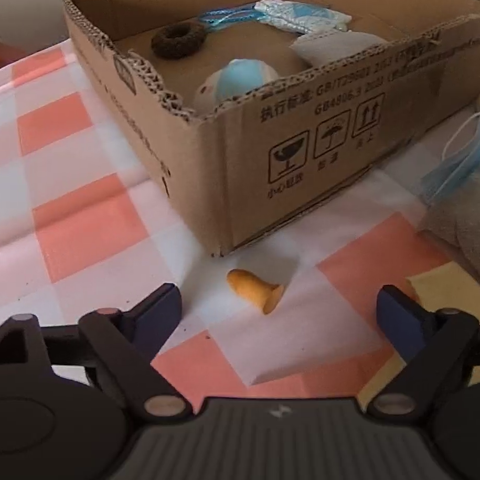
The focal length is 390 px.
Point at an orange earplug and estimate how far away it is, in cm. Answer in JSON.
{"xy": [255, 289], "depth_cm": 15.7}
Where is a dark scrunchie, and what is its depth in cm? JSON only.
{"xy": [179, 40], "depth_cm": 26.4}
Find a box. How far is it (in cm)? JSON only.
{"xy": [337, 119], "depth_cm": 16.0}
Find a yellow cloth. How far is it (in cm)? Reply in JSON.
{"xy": [457, 292], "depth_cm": 15.2}
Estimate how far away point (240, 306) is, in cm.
16.0
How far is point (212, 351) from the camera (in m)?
0.146
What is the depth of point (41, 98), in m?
0.268
